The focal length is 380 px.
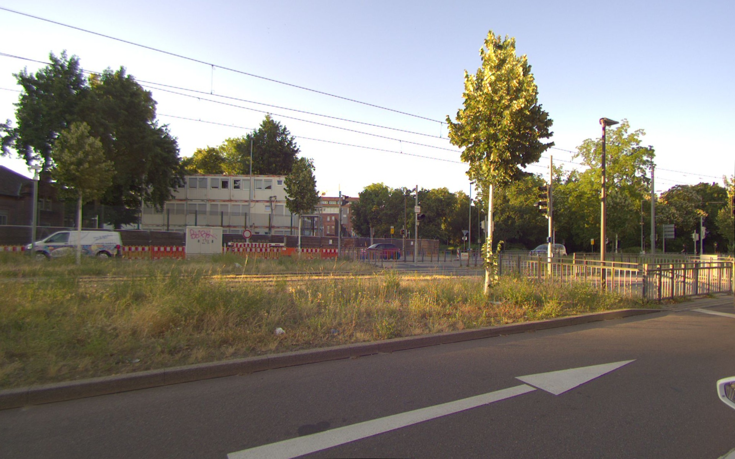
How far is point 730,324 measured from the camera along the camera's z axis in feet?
22.2

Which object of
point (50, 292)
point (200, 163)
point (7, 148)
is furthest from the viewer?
point (200, 163)

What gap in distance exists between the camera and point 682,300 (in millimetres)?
8991

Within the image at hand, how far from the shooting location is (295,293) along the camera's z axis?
814cm

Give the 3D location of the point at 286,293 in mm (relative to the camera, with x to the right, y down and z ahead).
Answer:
(-1786, 1252, 7978)

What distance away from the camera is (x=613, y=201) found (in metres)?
34.7

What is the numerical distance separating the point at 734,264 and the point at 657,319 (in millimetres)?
2204

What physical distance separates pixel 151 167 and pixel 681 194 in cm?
8726

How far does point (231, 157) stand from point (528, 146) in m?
64.8

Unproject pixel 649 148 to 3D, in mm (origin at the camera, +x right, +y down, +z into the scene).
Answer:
(48226, -13947, 64995)

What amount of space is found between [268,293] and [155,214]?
41.0 m

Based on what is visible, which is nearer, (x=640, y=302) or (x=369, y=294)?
(x=369, y=294)

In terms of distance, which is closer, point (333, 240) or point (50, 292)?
point (50, 292)

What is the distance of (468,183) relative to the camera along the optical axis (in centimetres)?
4409

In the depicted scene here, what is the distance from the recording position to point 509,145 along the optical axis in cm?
935

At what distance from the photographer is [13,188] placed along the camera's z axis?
47694 millimetres

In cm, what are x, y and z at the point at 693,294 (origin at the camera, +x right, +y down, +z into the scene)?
(866, 161, 1010)

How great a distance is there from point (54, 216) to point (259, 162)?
98.0 feet

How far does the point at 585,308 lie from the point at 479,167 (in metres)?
3.80

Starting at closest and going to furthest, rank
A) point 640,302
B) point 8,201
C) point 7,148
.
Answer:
point 640,302 → point 7,148 → point 8,201

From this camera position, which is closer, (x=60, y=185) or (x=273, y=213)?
(x=60, y=185)

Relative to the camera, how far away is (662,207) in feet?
207

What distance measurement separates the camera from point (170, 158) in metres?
34.0
